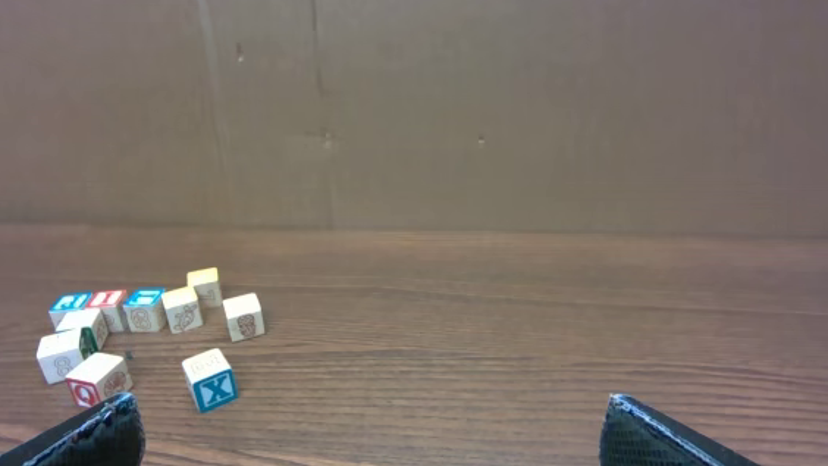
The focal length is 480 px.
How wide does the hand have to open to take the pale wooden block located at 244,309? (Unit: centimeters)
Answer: 3.1 cm.
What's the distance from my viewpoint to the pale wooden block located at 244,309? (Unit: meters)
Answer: 0.429 m.
